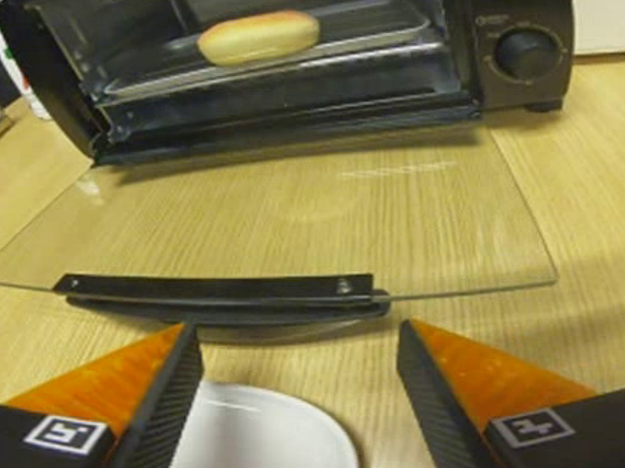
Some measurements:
Query: Does the gap between the lens and point (88,378) exceed 44 millimeters?
[A] Yes
[B] No
Result: A
Query: Does the gap between the lens and point (424,111) exceed 400 millimeters?
[A] Yes
[B] No
Result: B
Query: Does the gap between the lens and point (89,349) exceed 400 millimeters?
[A] Yes
[B] No
Result: B
